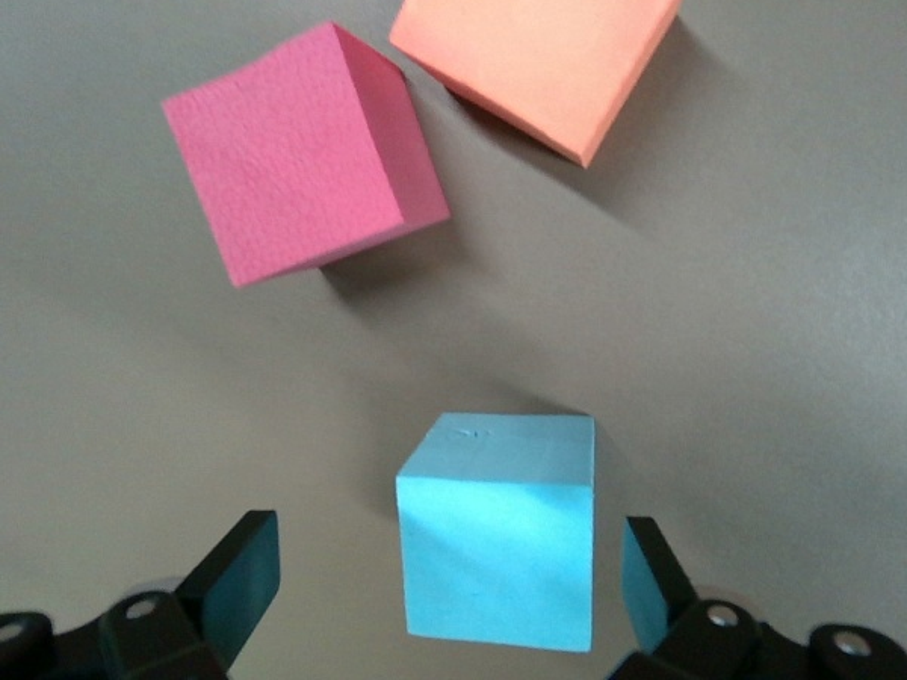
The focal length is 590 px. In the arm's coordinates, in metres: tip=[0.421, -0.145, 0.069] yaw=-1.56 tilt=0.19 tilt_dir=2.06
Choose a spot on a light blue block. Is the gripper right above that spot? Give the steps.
Light blue block: pixel (495, 490)
Spot straight below the gripper: (463, 517)
Gap right in the image ≈ 0.009 m
Gap up in the image ≈ 0.010 m
Image right, in the arm's axes = (cos(yaw), sin(yaw)) = (cos(-1.56), sin(-1.56)) = (0.011, -1.000)
Image up, in the arm's axes = (-sin(yaw), cos(yaw)) = (1.000, 0.011)
Move = gap right × image right + gap up × image up = 0.009 × (0.011, -1.000) + 0.010 × (1.000, 0.011) = (0.010, -0.009) m
Goal = tip + move = (0.421, -0.145) + (0.010, -0.009) = (0.431, -0.154) m
Distance to move = √(0.010² + (-0.009)²) = 0.013 m
Lined up (within 0.02 m)? 0.013 < 0.02, so yes
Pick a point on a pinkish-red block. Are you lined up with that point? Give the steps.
Pinkish-red block: pixel (304, 147)
Spot straight below the gripper: (463, 517)
Gap right in the image ≈ -0.045 m
Gap up in the image ≈ 0.111 m
Image right, in the arm's axes = (cos(yaw), sin(yaw)) = (cos(-1.56), sin(-1.56)) = (0.011, -1.000)
Image up, in the arm's axes = (-sin(yaw), cos(yaw)) = (1.000, 0.011)
Move = gap right × image right + gap up × image up = -0.045 × (0.011, -1.000) + 0.111 × (1.000, 0.011) = (0.111, 0.046) m
Goal = tip + move = (0.421, -0.145) + (0.111, 0.046) = (0.532, -0.099) m
Distance to move = √(0.111² + 0.046²) = 0.120 m
Lined up (within 0.02 m)? 0.120 ≥ 0.02, so no
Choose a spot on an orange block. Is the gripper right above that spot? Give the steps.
Orange block: pixel (546, 38)
Spot straight below the gripper: (463, 517)
Gap right in the image ≈ 0.024 m
Gap up in the image ≈ 0.136 m
Image right, in the arm's axes = (cos(yaw), sin(yaw)) = (cos(-1.56), sin(-1.56)) = (0.011, -1.000)
Image up, in the arm's axes = (-sin(yaw), cos(yaw)) = (1.000, 0.011)
Move = gap right × image right + gap up × image up = 0.024 × (0.011, -1.000) + 0.136 × (1.000, 0.011) = (0.136, -0.023) m
Goal = tip + move = (0.421, -0.145) + (0.136, -0.023) = (0.557, -0.168) m
Distance to move = √(0.136² + (-0.023)²) = 0.138 m
Lined up (within 0.02 m)? 0.138 ≥ 0.02, so no
